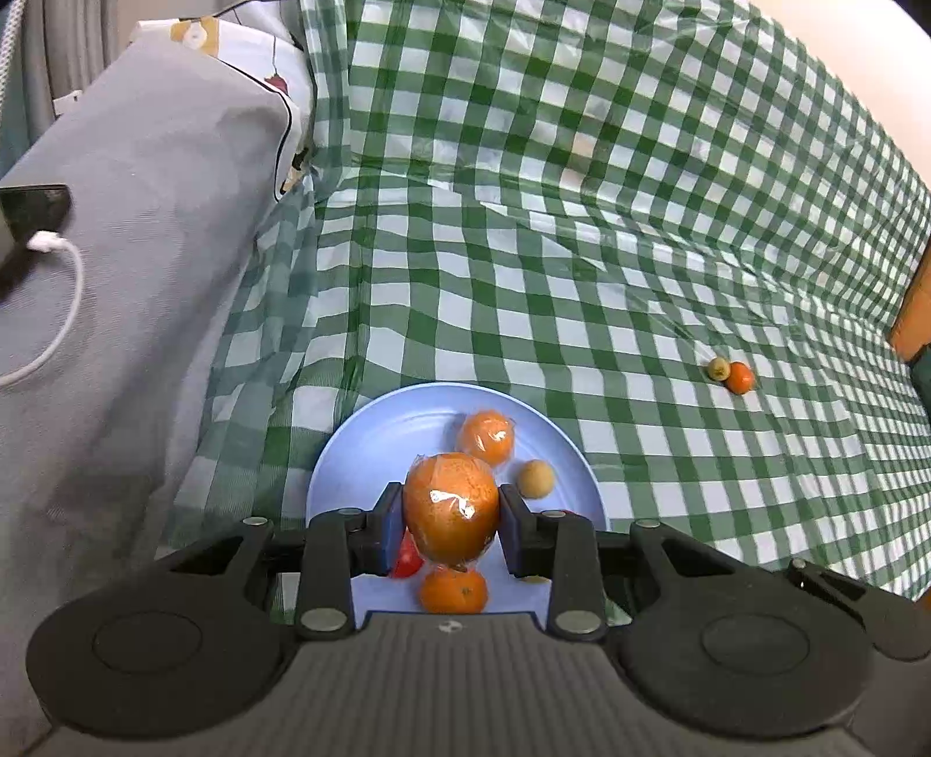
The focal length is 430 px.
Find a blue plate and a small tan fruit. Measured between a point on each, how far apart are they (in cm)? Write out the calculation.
Blue plate: at (361, 443), depth ≈ 27.7 cm
Small tan fruit: at (536, 479), depth ≈ 29.1 cm
Difference across the image ≈ 12.0 cm
Depth difference = 29.1 − 27.7 = 1.4 cm
Straight-line distance = √(difference across the image² + depth difference²) = √(12.0² + 1.4²) = 12.1 cm
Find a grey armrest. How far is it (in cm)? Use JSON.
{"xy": [146, 245], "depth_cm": 19.2}
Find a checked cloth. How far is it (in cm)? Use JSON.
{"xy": [582, 262], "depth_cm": 45.8}
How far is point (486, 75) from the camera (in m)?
0.43
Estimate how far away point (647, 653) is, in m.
0.05
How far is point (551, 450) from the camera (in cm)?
30.9
